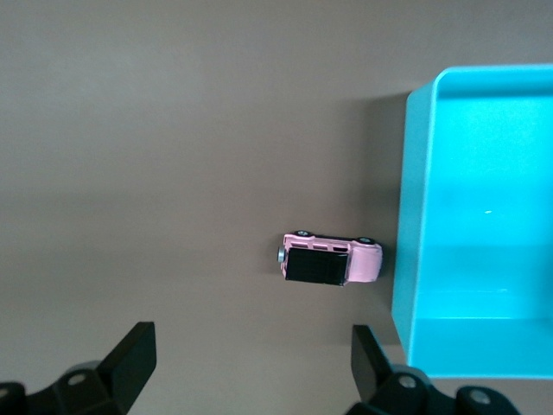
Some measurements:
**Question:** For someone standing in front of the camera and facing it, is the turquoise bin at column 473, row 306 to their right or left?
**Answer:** Left.

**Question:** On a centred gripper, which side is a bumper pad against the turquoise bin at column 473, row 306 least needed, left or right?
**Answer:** Left.

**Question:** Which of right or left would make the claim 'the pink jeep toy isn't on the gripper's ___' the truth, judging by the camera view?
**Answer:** Left.

